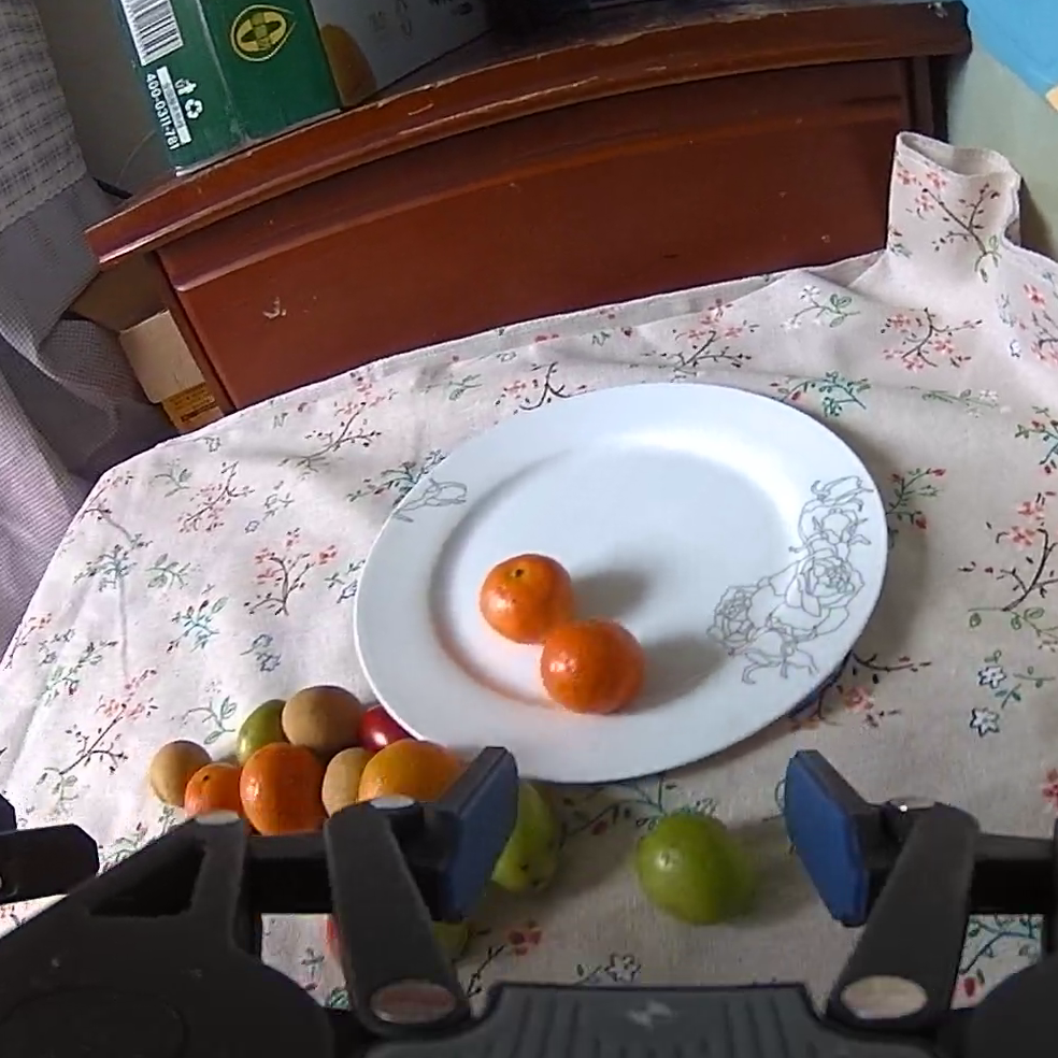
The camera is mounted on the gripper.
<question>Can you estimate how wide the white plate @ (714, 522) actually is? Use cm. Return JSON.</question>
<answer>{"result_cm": 20.0}</answer>
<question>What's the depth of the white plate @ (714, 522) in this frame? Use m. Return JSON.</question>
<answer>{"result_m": 0.313}</answer>
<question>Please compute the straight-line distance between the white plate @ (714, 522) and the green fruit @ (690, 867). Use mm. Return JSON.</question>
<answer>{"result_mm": 153}</answer>
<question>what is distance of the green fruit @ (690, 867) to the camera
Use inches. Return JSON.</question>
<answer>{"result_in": 7.7}</answer>
